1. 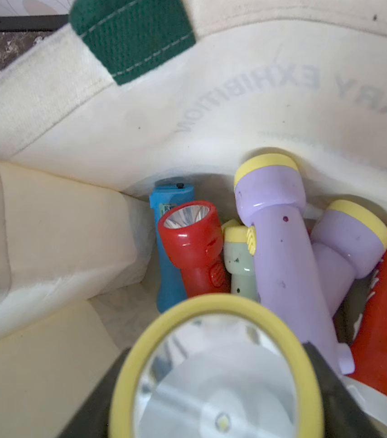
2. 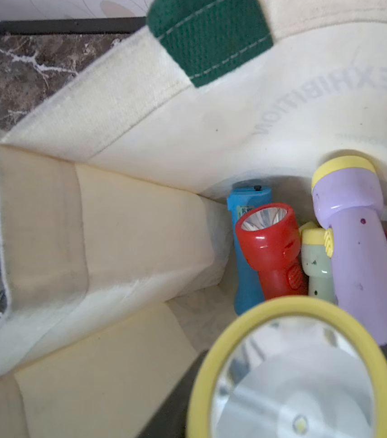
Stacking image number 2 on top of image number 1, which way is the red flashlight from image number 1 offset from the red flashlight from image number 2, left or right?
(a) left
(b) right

a

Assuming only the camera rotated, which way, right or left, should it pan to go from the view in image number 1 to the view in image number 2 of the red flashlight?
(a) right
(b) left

b

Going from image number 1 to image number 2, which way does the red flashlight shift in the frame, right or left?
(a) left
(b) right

b

